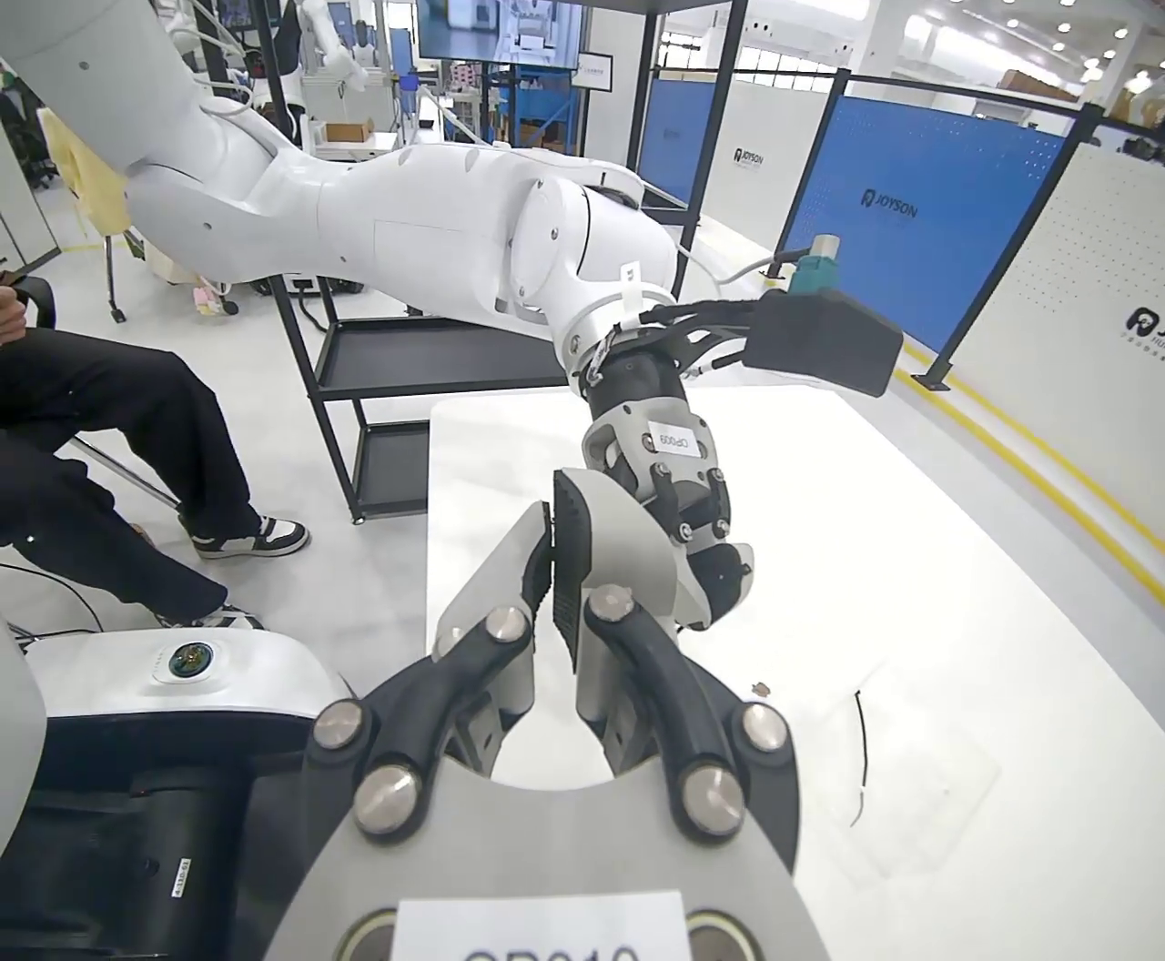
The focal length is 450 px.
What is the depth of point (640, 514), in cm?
9.7
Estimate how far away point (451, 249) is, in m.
0.29
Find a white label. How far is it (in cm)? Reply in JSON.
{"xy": [608, 925], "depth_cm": 4.6}
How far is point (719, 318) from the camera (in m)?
0.21
